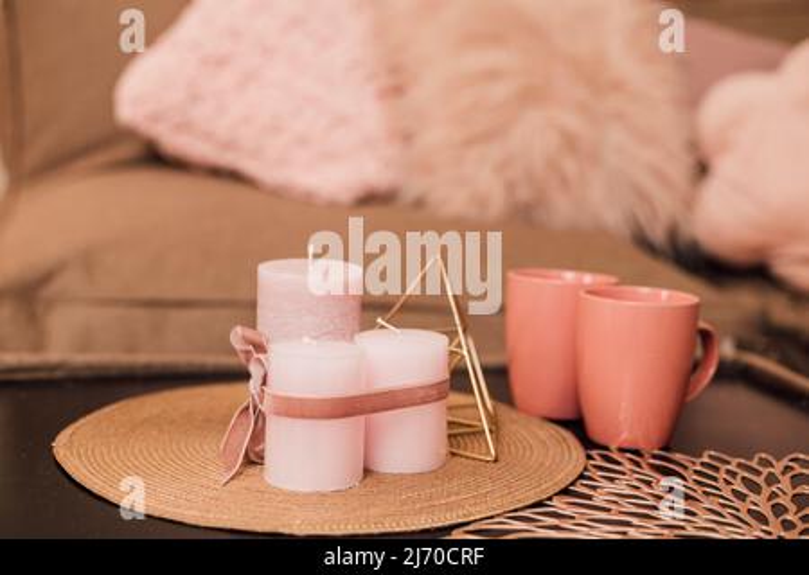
less depth (the gold geometric metal frame at column 455, row 358 vs the pink ribbon bow at column 252, row 408) = the pink ribbon bow
the gold geometric metal frame at column 455, row 358 to the spot at pixel column 437, row 428 straight line = 16.7 centimetres
distance from camera to the pink ceramic mug at column 639, row 362 = 106.1 centimetres
the short pink candle at column 315, row 437 observed depth = 93.7 centimetres
depth reading for the round straw mat at column 259, row 507 = 91.4 centimetres
3D distance between the short pink candle at column 315, row 437 and the spot at pixel column 286, row 478 = 3.5 centimetres
